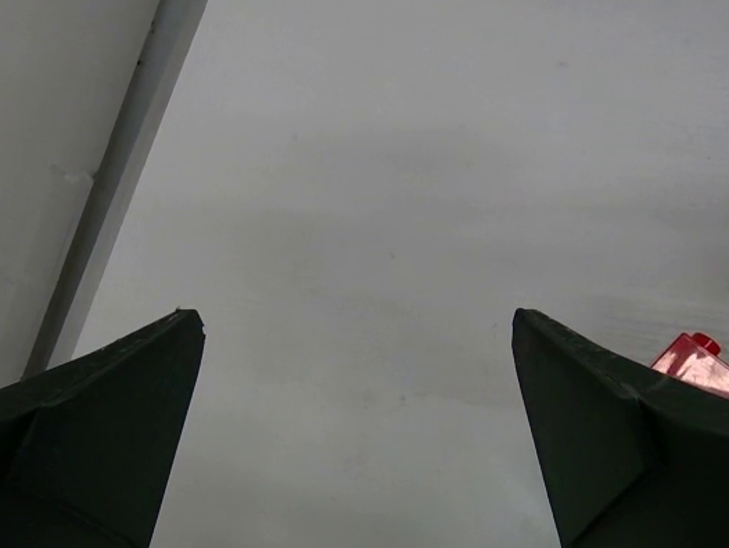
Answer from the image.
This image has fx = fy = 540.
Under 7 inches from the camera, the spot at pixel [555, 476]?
Yep

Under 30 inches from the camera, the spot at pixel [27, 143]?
Yep

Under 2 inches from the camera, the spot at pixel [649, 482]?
Nope

